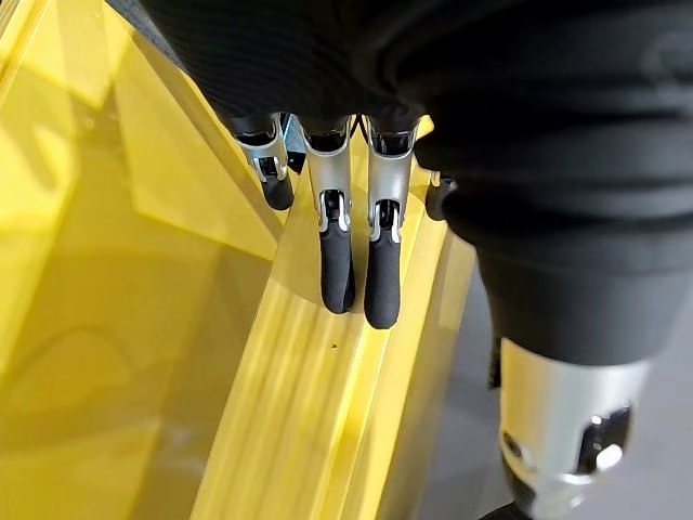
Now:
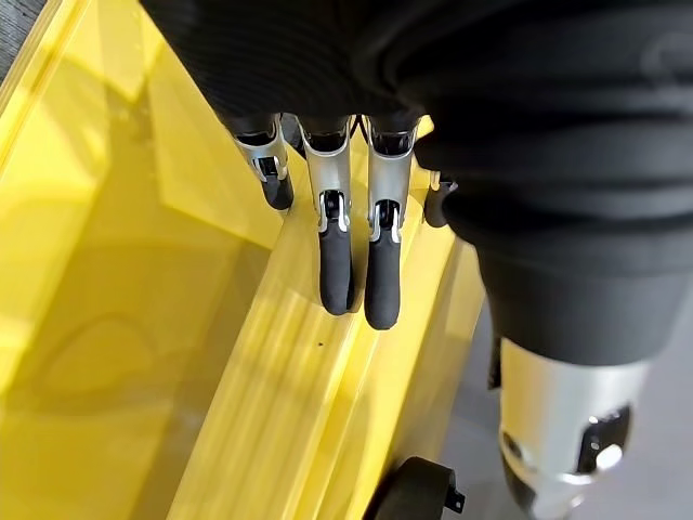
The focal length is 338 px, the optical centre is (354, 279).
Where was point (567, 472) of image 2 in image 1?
on the gripper
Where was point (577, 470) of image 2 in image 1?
on the gripper
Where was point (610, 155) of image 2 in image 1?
on the gripper
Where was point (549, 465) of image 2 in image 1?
on the gripper
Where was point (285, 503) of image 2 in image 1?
out of view
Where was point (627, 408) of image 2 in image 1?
on the gripper
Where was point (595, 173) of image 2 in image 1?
on the gripper
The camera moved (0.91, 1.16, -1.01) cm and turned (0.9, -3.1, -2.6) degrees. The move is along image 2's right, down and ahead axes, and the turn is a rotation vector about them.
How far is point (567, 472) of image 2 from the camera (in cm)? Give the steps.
Match in image 1: it moves with the camera, so can't triangulate
Depth by eye ≈ 7.2 cm
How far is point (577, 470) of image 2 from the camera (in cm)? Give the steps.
Match in image 1: it moves with the camera, so can't triangulate
Depth by eye ≈ 7.1 cm
